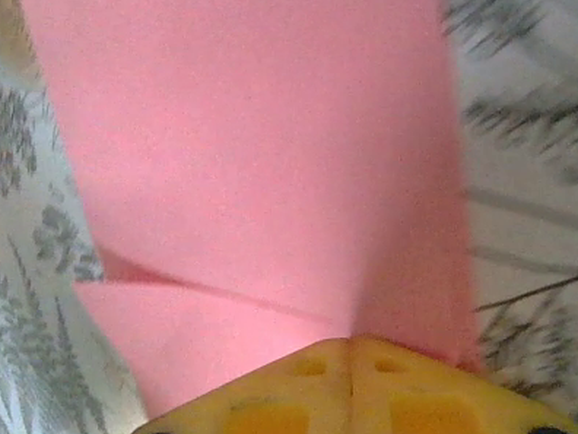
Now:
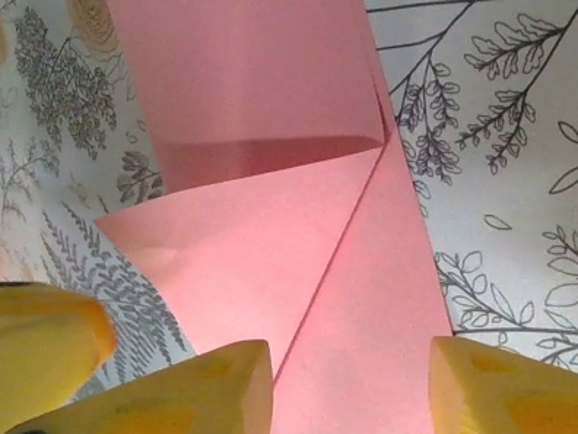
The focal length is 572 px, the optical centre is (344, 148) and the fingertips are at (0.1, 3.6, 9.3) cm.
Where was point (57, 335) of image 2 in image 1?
out of view
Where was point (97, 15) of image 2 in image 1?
[14, 27]
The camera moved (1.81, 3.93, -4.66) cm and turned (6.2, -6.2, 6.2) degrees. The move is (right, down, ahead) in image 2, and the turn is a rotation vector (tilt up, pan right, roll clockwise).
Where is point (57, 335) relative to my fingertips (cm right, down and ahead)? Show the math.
Match in image 1: out of view, so can't triangulate
Depth ≈ 13.5 cm
Right of the camera = (x − centre x) × depth / focal length = (57 − 344) × 13.5 / 572 = -6.8 cm
Down from the camera = (y − centre y) × depth / focal length = (335 − 148) × 13.5 / 572 = 4.4 cm
From the fingertips = (right, down, depth) − fingertips = (-6.8, 4.4, 13.5) − (0.1, 3.6, 9.3) = (-6.9, 0.8, 4.2) cm
Between the fingers? no
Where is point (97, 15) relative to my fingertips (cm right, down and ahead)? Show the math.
Match in image 1: (14, 27)
Lens distortion: small
With the camera's turn undone = (14, 27) rotated by (-6.2, 6.2, -6.2) degrees = (89, 126)
Disparity in y = 126 − 15 = 111 px
Pixels from centre = 126 − 148 = -22 px
Depth = (focal length × move down − pixels from centre × move ahead) / disparity = (572 × 3.93 − (-22) × (-4.66)) / 111 = (2247.96 − 102.52) / 111 = 2145.44 / 111 = 19.3 cm
Right of the camera ≈ -8.5 cm
Down from the camera ≈ -4.6 cm
From the fingertips = (right, down, depth) − fingertips = (-8.5, -4.6, 19.3) − (0.1, 3.6, 9.3) = (-8.6, -8.2, 10.0) cm
Between the fingers? no
